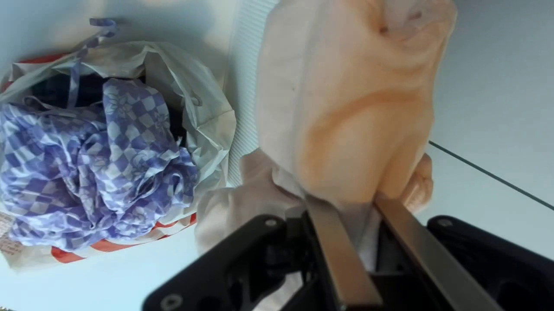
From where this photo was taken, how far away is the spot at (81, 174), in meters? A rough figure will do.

That's 0.36 m.

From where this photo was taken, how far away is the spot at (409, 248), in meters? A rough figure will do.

That's 0.10 m.

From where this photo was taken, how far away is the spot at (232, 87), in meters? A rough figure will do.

That's 0.49 m.

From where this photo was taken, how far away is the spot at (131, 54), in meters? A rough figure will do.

That's 0.38 m.

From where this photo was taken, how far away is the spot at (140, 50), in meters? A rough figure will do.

That's 0.39 m.

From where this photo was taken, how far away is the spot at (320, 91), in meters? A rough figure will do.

That's 0.11 m.

